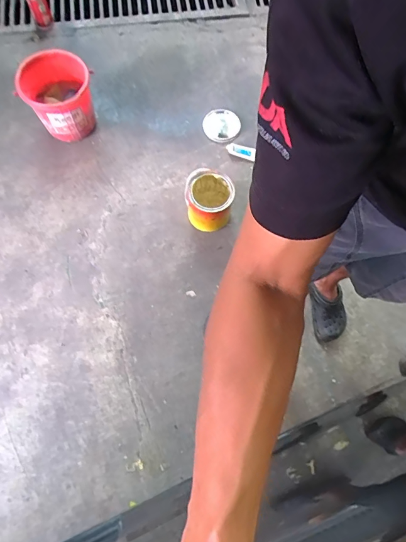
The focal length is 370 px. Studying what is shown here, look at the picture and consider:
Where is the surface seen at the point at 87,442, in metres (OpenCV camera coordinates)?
(-0.354, 0.523, 1.126)

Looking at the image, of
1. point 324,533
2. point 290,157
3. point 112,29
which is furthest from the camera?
point 112,29

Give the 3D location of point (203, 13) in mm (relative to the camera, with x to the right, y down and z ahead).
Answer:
(2, -1344, 1925)

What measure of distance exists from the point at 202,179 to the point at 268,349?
110.5cm

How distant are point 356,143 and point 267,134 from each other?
0.196 feet

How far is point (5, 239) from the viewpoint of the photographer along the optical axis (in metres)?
1.31

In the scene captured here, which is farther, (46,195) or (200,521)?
(46,195)

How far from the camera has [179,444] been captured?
1.12 meters

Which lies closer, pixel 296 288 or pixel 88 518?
pixel 296 288

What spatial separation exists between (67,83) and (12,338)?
1.02 m

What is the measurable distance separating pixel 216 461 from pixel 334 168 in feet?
0.73

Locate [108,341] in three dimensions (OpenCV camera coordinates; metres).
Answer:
(-0.315, 0.233, 1.226)

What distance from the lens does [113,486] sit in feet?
3.58

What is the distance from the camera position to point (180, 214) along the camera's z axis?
1.38m

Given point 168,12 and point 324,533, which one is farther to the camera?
point 168,12

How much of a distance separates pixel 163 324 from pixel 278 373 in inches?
38.90

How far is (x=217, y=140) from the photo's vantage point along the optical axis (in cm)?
153.9

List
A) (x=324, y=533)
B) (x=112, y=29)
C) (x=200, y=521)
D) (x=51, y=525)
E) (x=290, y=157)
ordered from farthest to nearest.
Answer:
(x=112, y=29) → (x=51, y=525) → (x=324, y=533) → (x=200, y=521) → (x=290, y=157)

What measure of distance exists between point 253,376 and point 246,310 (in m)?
0.05

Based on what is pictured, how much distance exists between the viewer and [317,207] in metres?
0.24

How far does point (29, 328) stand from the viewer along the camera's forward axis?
1213 millimetres

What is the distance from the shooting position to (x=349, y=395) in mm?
1195

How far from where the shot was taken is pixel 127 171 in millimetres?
1422
